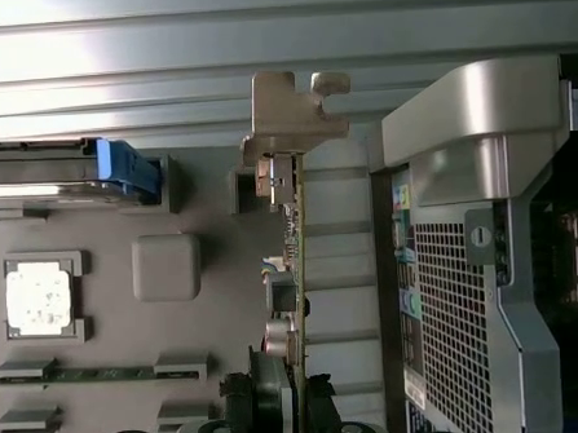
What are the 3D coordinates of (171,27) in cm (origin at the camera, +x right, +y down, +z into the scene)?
(-8.5, -13.6, 36.8)

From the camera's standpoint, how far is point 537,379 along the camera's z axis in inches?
8.32

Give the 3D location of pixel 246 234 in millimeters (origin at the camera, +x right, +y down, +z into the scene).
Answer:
(-31, 13, 364)

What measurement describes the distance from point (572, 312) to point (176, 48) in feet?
1.110

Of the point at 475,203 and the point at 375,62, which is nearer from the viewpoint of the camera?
the point at 475,203

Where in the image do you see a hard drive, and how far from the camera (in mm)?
[31, 171], 207 mm

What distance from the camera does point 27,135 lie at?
1.176 ft

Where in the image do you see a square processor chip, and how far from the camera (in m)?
(40, 299), 0.333 m

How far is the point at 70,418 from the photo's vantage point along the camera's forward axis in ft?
1.145

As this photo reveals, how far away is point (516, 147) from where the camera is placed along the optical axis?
215 millimetres

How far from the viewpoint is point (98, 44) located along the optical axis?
0.363 metres

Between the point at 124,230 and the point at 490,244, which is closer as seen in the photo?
the point at 490,244

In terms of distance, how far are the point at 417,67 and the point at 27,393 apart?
36.8 centimetres

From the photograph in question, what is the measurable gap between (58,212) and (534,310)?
11.82 inches

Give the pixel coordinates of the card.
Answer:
[289, 274]

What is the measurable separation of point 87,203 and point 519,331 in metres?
0.278

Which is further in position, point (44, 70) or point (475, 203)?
point (44, 70)

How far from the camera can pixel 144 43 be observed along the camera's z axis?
0.366 m

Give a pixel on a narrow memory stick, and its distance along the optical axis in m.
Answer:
(101, 371), 0.343 m

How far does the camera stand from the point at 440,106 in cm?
23.6

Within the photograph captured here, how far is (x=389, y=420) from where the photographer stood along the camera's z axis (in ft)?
1.181

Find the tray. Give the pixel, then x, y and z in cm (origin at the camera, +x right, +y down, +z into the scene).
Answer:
[212,195], at (-5.5, -1.5, 36.3)
